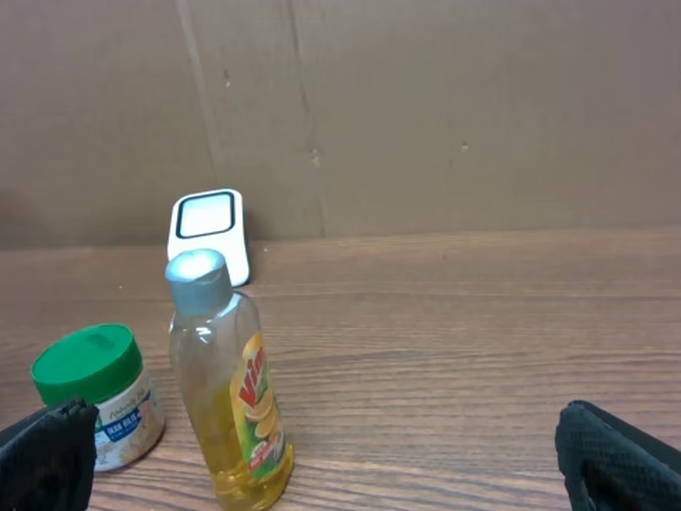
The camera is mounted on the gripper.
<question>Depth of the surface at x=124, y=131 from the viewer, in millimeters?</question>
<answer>655</answer>
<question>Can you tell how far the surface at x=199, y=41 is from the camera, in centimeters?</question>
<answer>57.7</answer>
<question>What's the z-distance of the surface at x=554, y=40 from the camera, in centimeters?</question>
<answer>50.1</answer>
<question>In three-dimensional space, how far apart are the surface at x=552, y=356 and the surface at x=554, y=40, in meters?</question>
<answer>0.348</answer>
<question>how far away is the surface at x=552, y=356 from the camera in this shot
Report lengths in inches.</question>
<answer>14.8</answer>
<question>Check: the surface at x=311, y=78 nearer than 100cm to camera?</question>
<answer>yes</answer>
